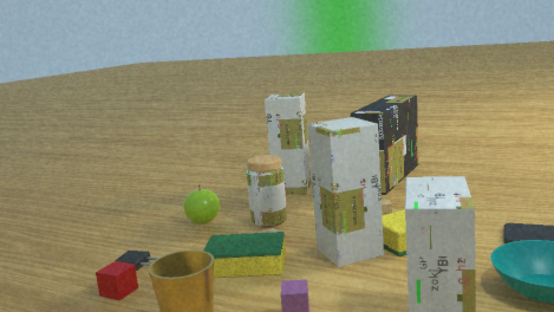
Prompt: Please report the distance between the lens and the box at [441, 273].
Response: 49.6 centimetres

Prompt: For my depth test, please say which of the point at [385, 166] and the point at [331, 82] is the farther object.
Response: the point at [331, 82]

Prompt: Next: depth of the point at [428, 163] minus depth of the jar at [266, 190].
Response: 31.7 centimetres

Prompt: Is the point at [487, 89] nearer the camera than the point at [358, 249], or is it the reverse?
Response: the point at [358, 249]

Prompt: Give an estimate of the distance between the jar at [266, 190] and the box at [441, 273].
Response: 44.2 centimetres

